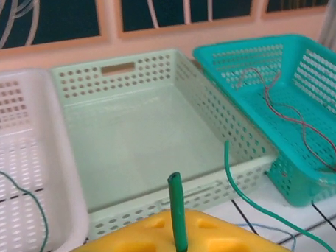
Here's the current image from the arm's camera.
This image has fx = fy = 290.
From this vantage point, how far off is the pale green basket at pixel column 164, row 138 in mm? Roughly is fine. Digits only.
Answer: 497
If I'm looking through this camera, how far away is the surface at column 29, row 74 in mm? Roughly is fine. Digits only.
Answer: 466
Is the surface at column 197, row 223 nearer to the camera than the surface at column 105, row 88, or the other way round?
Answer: surface at column 197, row 223
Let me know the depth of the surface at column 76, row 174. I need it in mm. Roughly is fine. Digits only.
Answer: 305
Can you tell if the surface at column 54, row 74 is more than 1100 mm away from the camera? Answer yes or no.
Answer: No
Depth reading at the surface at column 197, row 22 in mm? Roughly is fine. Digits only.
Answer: 626
